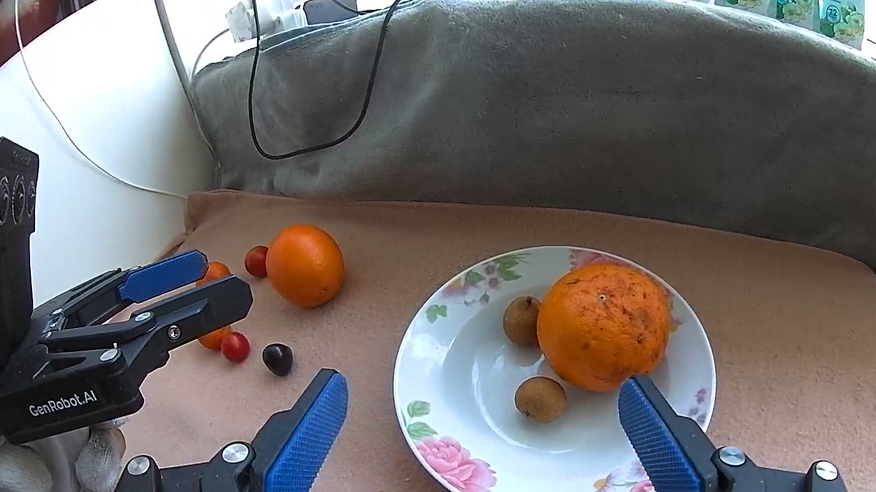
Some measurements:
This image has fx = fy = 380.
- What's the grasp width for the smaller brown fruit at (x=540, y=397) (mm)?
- 28 millimeters or so.
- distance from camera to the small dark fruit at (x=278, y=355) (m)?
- About 0.239 meters.
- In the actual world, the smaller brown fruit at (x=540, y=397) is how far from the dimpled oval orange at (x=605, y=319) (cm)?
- It comes to 5.2 centimeters.
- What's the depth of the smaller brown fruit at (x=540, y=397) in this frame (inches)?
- I'd say 7.4 inches.
